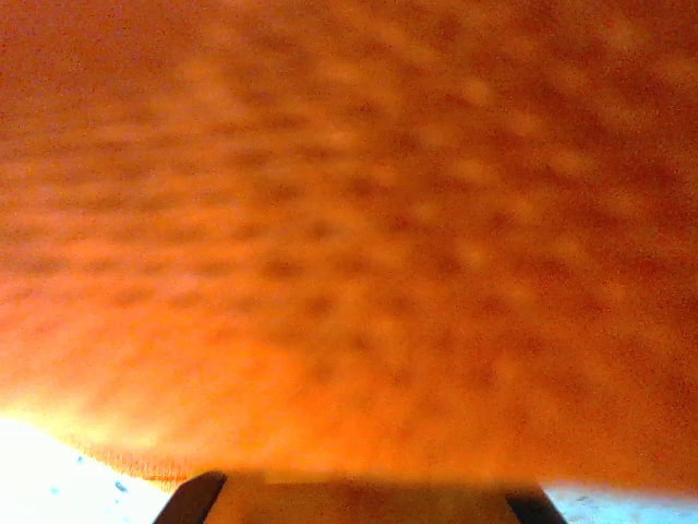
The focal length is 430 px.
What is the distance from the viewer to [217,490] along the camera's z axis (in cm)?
5.9

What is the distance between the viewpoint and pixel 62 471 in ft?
0.336

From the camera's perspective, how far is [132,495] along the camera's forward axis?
0.341ft

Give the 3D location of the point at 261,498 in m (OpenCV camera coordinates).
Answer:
(-0.012, 0.032, 0.058)

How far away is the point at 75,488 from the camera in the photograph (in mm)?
104

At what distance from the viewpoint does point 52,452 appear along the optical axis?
0.101 metres

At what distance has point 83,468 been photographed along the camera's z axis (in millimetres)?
102

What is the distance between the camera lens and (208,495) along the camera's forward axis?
0.189 feet

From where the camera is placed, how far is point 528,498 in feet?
0.184

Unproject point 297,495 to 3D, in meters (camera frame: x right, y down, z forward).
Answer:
(-0.007, 0.031, 0.058)
